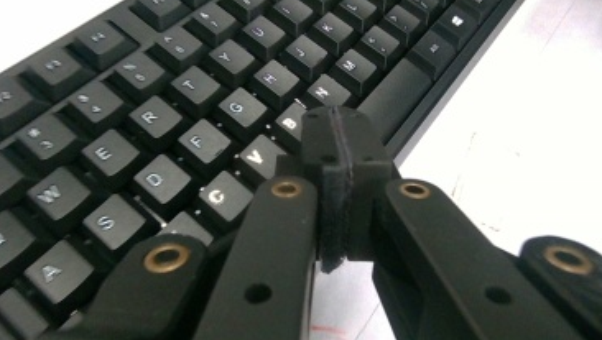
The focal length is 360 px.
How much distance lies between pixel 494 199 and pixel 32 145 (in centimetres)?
17.3

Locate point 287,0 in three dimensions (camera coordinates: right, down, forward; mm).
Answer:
(-6, -74, 155)

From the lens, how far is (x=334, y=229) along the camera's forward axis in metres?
0.087

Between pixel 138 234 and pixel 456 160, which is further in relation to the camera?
pixel 456 160

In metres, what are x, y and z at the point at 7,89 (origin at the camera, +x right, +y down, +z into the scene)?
(-0.100, -0.027, 0.122)

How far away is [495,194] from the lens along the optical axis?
0.497ft

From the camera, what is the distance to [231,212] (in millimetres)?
114

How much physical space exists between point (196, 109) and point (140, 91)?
21 mm

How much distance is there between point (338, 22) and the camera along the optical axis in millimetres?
154

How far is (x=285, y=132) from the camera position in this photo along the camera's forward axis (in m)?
0.129

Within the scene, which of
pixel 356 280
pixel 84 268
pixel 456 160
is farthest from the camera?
pixel 456 160

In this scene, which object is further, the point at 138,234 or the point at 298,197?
the point at 138,234

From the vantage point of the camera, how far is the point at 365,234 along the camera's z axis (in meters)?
0.089

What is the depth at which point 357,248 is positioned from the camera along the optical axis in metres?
0.090

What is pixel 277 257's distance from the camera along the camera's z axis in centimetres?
6.1

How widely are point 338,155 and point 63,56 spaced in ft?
0.363

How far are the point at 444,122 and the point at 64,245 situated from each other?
0.509 feet

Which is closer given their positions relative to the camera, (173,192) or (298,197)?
(298,197)

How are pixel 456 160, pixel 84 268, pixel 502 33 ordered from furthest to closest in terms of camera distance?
pixel 502 33 > pixel 456 160 > pixel 84 268

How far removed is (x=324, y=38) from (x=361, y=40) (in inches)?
0.63

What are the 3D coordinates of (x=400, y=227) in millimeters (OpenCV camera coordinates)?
(20, 11, 70)

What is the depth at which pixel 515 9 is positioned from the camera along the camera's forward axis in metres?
0.198

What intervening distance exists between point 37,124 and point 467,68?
0.187m
